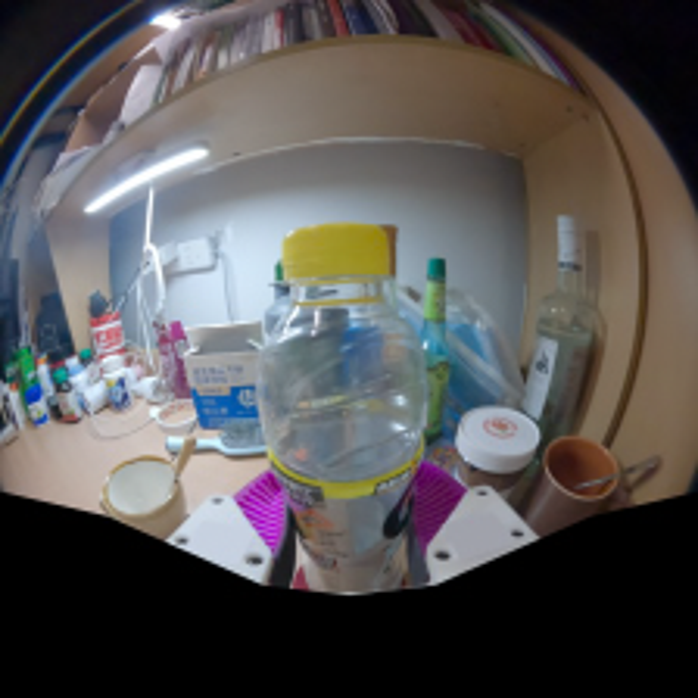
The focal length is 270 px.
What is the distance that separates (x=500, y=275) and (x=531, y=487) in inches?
17.44

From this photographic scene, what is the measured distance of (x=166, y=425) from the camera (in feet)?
1.200

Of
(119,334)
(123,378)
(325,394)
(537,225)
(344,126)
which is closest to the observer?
(325,394)

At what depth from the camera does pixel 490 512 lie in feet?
0.244

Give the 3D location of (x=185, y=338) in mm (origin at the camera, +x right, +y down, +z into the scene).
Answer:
(-303, -17, 433)

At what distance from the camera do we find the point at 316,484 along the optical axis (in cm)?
7.5

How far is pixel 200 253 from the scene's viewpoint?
56.9 cm

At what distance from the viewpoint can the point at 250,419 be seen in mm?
383

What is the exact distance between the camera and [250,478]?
0.972 feet

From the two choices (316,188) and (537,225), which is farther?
(316,188)

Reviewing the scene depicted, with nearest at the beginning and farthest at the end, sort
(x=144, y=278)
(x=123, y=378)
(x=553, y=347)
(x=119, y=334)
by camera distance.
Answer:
(x=553, y=347)
(x=123, y=378)
(x=119, y=334)
(x=144, y=278)

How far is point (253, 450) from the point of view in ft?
1.103

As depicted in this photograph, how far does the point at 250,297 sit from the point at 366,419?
0.588 metres

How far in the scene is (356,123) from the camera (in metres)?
0.294

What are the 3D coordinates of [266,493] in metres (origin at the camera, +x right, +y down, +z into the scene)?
(-0.036, 0.062, 0.100)

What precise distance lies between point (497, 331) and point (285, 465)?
304mm

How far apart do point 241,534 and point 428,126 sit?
474mm

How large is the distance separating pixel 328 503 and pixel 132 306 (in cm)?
87.4

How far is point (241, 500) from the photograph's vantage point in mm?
91

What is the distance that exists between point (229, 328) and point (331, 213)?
323mm

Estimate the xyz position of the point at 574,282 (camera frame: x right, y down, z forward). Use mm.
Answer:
(253, -74, 219)

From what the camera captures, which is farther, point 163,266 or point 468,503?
point 163,266

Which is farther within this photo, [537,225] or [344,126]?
[537,225]
